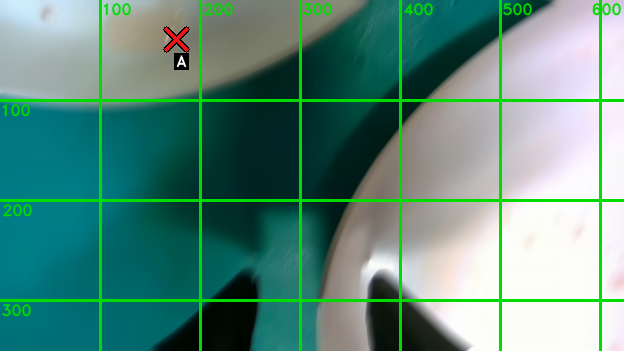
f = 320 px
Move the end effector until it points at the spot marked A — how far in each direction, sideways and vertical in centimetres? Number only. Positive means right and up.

(-3.4, 6.8)

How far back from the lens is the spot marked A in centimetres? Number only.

8.0

